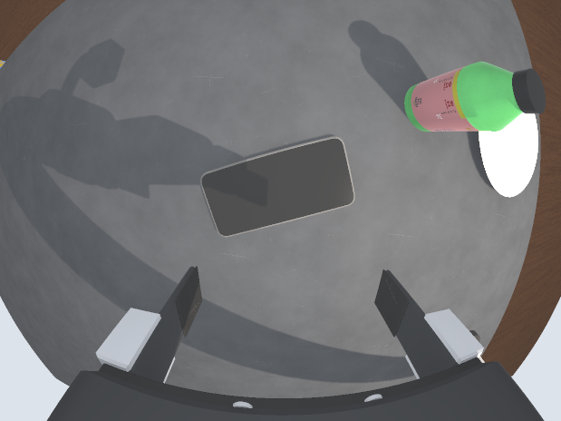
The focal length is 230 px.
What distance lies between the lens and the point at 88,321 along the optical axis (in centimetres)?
31.0

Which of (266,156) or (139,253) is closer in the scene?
(266,156)

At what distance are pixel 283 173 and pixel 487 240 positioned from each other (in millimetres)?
330

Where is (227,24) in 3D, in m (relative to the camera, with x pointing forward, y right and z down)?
(0.185, -0.057, -0.199)

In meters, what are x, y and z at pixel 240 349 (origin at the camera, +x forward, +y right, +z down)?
(0.303, -0.061, 0.213)

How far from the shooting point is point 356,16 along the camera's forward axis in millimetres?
180

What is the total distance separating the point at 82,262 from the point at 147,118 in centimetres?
26.1

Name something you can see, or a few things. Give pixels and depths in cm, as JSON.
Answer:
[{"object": "bottle", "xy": [474, 99], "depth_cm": 10.7}, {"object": "plate", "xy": [510, 154], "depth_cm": 21.1}, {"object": "phone", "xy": [279, 187], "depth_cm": 22.6}]

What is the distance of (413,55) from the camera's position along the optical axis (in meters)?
0.19

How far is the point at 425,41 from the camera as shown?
18.2 cm

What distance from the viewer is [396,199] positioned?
23.7 cm

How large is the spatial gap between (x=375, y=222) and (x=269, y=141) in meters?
0.15

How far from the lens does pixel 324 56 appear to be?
0.20 m

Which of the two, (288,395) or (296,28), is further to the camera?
(288,395)

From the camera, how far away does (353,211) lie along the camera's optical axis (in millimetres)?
241

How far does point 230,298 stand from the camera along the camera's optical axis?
0.28 m

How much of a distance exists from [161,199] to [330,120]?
20.3 cm

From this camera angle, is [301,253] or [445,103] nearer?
[445,103]
